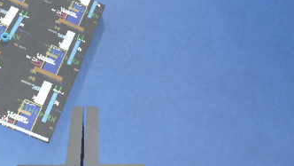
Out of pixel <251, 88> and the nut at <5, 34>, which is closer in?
The nut at <5, 34>
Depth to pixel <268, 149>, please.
51.1 centimetres
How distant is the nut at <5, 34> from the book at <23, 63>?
4.7 centimetres
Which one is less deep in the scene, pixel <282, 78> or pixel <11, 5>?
Pixel <11, 5>
